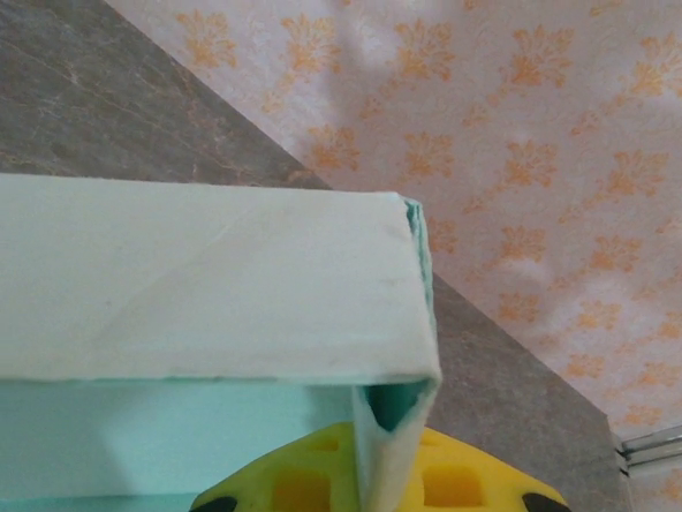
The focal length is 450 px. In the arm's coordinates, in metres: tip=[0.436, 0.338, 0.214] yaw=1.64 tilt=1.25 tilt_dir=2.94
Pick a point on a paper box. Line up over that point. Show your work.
Paper box: pixel (190, 328)
Spot straight below the gripper: below the picture
Gap right in the picture ≈ -0.050 m
Gap up in the picture ≈ -0.006 m (measured parallel to the ground, though from here the point appears above the landing spot)
Picture right, in the arm's axes = (cos(yaw), sin(yaw)) = (cos(1.64), sin(1.64)) = (-0.069, 0.998)
Picture up, in the arm's axes = (-sin(yaw), cos(yaw)) = (-0.998, -0.069)
Move = gap right × picture right + gap up × picture up = -0.050 × (-0.069, 0.998) + (-0.006) × (-0.998, -0.069) = (0.009, -0.049) m
Target = tip + move = (0.436, 0.338) + (0.009, -0.049) = (0.445, 0.289) m
Length of the move = √(0.009² + (-0.049)²) = 0.050 m
Lined up before the move (within 0.02 m)? 0.050 ≥ 0.02, so no
